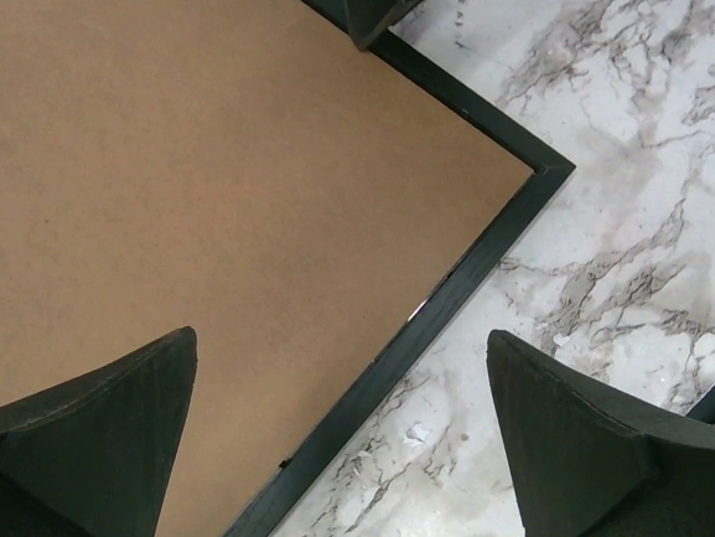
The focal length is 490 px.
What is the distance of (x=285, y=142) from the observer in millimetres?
304

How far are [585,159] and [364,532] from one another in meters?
0.248

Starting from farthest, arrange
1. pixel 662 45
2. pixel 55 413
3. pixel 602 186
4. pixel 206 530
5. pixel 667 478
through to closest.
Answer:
pixel 662 45, pixel 602 186, pixel 206 530, pixel 55 413, pixel 667 478

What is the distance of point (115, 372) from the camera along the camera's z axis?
10.6 cm

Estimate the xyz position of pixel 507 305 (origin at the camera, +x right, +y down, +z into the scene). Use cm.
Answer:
(8.5, 2.1, 27.3)

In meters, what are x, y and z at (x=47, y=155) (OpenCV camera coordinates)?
(-0.196, -0.071, 0.308)

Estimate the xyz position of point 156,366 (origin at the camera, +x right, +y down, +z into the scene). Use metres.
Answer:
(-0.050, 0.024, 0.120)

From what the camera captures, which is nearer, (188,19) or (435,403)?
(435,403)

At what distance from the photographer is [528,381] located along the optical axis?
111mm

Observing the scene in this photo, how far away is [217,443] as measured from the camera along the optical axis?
0.259 metres

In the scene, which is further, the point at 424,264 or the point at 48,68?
the point at 48,68

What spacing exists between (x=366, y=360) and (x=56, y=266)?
193 mm

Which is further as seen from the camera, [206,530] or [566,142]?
[566,142]

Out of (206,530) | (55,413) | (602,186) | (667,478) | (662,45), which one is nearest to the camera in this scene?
(667,478)

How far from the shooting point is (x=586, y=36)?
317 millimetres

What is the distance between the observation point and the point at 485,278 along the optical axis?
27.7 cm

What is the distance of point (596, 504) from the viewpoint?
7.9 centimetres

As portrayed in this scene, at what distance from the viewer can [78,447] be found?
0.285 ft

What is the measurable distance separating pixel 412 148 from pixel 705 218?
0.178 m

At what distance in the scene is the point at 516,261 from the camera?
27.9 centimetres

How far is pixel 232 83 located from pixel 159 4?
0.085 meters

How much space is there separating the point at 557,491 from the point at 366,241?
20.3 cm

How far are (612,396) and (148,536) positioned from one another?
0.109m
